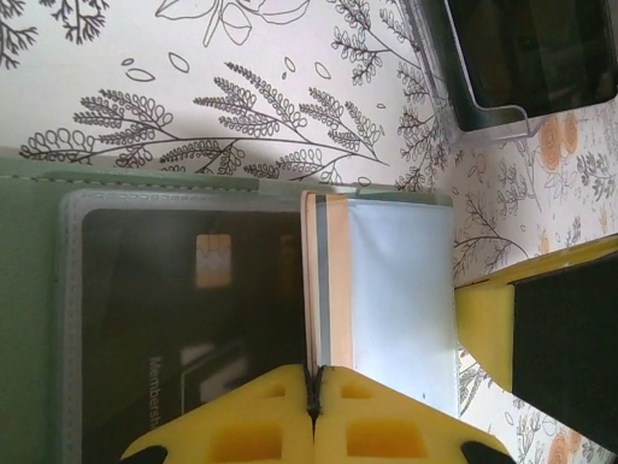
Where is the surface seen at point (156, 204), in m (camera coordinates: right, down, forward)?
(-0.031, -0.006, 0.094)

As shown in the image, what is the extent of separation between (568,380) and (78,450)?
0.435 ft

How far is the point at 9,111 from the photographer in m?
0.080

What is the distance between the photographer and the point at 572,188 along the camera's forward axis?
0.312 meters

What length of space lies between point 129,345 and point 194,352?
14mm

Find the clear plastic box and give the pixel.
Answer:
[518, 39]

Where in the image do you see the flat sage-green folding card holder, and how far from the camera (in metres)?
(11, 328), 0.081 metres

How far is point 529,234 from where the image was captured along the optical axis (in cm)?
25.7

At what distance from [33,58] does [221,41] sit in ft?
0.141

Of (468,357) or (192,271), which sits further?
(468,357)

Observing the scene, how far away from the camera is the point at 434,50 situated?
18.2 centimetres

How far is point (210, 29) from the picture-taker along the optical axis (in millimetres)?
109

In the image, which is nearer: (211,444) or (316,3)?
(211,444)

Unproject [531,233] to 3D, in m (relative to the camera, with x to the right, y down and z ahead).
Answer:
(0.123, 0.001, 0.259)

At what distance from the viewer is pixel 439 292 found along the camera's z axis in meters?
0.147

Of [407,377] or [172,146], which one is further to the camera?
[407,377]

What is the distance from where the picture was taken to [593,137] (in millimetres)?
347

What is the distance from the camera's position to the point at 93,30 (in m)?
0.090

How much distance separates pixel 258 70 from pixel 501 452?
0.325 feet
